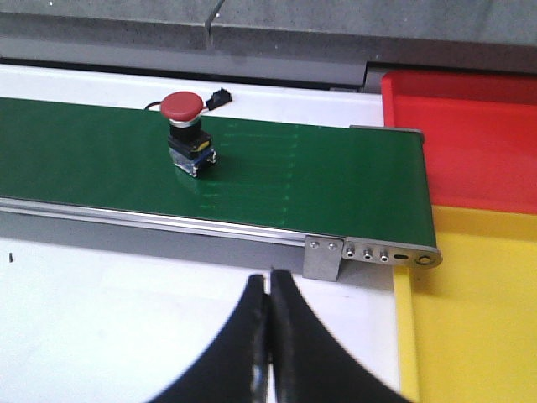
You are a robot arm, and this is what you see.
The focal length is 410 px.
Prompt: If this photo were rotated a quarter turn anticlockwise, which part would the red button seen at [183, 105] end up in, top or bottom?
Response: bottom

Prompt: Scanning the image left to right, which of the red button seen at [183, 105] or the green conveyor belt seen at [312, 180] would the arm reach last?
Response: the green conveyor belt

